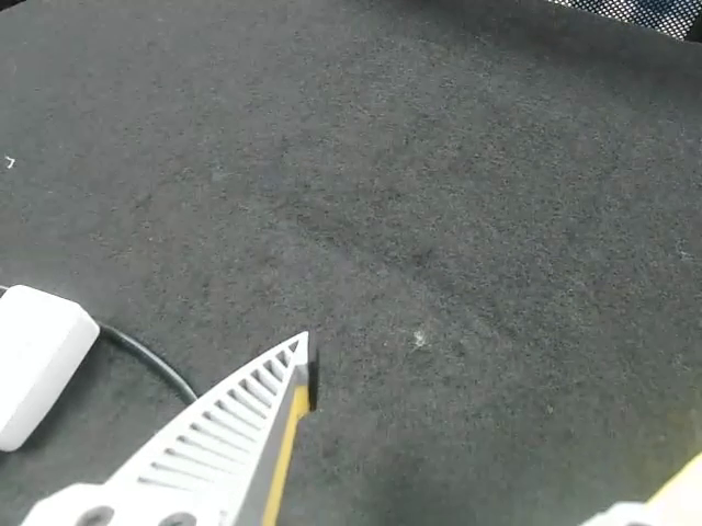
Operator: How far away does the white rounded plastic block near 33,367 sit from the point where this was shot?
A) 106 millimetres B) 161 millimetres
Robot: B
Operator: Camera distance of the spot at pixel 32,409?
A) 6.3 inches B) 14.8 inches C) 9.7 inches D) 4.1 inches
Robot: A
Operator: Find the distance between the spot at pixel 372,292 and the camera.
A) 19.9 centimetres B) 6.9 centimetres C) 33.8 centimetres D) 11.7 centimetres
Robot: A
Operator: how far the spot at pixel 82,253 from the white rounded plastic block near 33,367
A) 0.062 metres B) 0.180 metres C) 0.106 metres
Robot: A
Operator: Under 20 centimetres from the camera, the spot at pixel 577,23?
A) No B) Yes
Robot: A
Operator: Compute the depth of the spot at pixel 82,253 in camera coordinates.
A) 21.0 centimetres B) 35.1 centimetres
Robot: A
